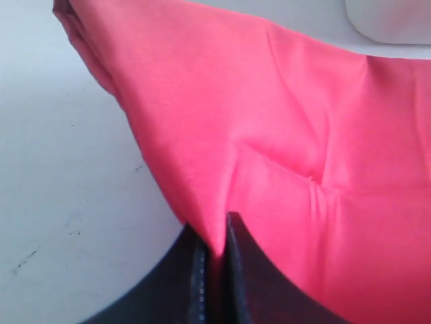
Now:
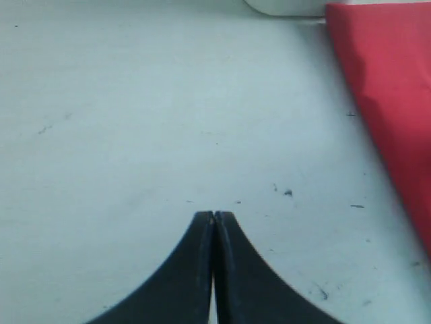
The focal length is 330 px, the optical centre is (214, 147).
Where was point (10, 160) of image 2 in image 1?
[111, 198]
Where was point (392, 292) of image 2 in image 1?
out of view
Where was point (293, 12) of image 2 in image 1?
[407, 42]
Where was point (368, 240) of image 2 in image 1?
out of view
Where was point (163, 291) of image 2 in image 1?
on the gripper
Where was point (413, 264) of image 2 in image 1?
out of view
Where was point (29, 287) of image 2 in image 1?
out of view
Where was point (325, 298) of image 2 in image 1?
out of view
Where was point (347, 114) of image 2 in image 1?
out of view
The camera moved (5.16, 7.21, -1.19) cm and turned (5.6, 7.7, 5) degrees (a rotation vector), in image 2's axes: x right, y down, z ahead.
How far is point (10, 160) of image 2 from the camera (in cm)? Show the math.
Same point in image 1: (111, 198)
Lens distortion: small
Without the rotation = (111, 198) rotated by (-5.6, -7.7, -5) degrees = (64, 247)
Parallax in y = 247 - 160 = 87 px
Pixels from centre = 247 - 147 = 100 px
Depth = (focal length * move down - pixels from centre * move ahead) / parallax = (330 * 7.21 - 100 * (-1.19)) / 87 = (2379.3 - (-119)) / 87 = 2498.3 / 87 = 28.7 cm
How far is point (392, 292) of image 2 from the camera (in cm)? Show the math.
Same point in image 1: out of view, so can't triangulate
Depth by eye ≈ 28.4 cm
